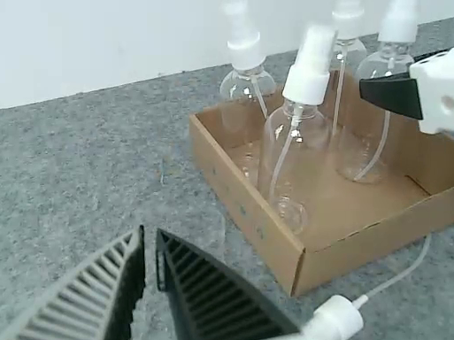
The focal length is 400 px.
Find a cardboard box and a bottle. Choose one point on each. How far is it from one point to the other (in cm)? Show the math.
Cardboard box: pixel (438, 201), depth ≈ 24.9 cm
Bottle: pixel (296, 128), depth ≈ 23.6 cm
Difference in the image plane ≈ 10.1 cm
Depth difference = 24.9 − 23.6 = 1.3 cm
Total distance = √(difference in the image plane² + depth difference²) = √(10.1² + 1.3²) = 10.2 cm
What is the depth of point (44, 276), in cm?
28.3
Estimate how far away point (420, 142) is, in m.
0.300
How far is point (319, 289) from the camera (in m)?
0.259
